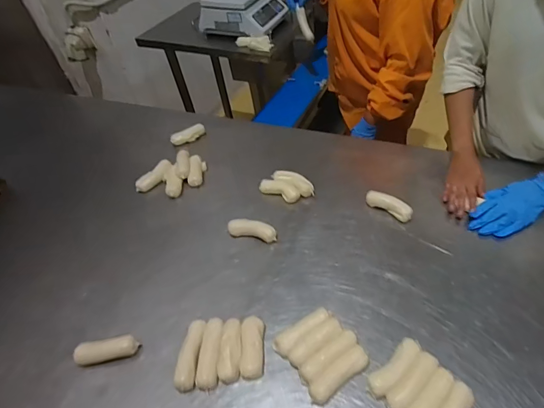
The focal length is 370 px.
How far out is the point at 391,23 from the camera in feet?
3.125

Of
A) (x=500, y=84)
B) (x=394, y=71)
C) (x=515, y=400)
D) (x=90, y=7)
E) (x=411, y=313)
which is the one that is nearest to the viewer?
(x=515, y=400)

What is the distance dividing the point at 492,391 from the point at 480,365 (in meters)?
0.042

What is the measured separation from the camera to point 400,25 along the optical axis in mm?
938

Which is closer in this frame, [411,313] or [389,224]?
[411,313]

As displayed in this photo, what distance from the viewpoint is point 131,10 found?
6.175 ft

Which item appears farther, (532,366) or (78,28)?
(78,28)

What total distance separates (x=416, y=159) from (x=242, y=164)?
1.672 feet

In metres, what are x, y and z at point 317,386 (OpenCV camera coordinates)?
(0.076, 0.293, 0.607)

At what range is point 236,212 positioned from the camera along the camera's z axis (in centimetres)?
94.7

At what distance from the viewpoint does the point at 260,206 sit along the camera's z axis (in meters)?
0.956

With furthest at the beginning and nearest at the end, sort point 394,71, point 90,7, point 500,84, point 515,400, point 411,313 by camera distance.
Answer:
point 90,7 → point 394,71 → point 500,84 → point 411,313 → point 515,400

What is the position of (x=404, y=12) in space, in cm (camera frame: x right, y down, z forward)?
(34.8, -50.4, 91.7)

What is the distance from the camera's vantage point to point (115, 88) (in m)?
2.085

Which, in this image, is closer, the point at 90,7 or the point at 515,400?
the point at 515,400

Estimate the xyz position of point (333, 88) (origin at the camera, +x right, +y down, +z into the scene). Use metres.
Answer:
(0.231, -0.431, 1.337)

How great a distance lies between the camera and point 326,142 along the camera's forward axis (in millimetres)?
1100

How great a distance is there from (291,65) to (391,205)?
1.126 meters

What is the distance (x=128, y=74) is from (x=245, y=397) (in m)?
1.867

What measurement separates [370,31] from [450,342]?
2.849ft

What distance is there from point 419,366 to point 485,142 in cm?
65.5

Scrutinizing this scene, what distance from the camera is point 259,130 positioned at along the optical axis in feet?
3.823

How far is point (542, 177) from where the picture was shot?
0.777 metres
